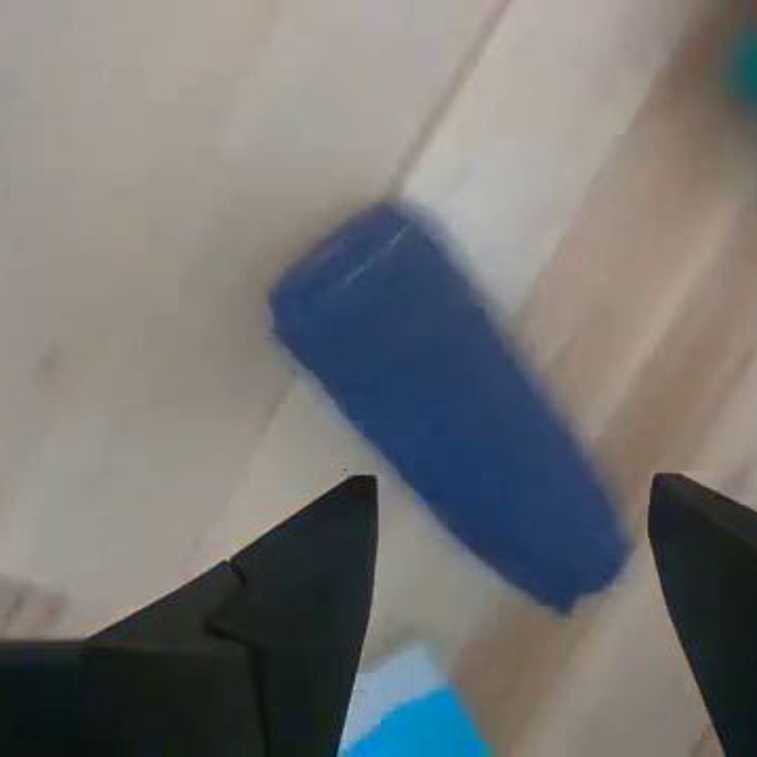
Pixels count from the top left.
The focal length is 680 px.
the navy roll at (448, 430) left/right from fingers: left 0.011 metres
TCP to the navy roll at (448, 430) along tool axis: 0.042 metres
